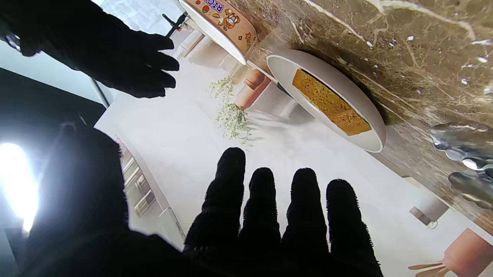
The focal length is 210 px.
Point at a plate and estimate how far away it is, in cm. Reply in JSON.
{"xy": [321, 69], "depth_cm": 26.0}
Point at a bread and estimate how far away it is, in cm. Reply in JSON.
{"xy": [324, 98], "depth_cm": 30.4}
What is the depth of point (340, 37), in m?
0.23
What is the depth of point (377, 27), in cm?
17.6
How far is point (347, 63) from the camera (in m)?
0.26
